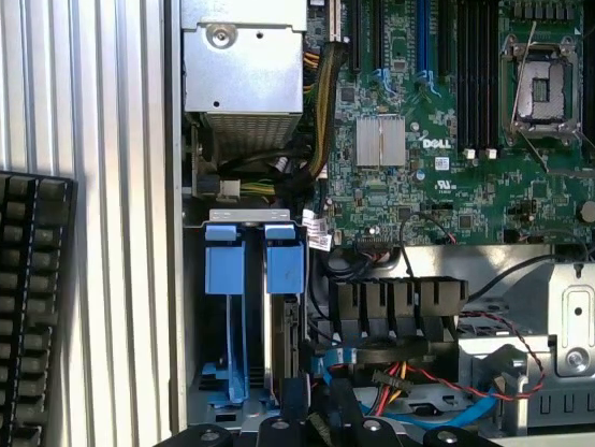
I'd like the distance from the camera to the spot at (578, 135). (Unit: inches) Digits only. 15.3
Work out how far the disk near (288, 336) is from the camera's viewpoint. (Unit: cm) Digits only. 24.1
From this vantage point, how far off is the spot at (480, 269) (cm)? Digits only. 40.4
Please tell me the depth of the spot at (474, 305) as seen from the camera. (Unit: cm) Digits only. 40.0
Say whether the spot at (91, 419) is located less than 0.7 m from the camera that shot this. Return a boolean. true
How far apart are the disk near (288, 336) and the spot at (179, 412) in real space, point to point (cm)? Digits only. 7.0
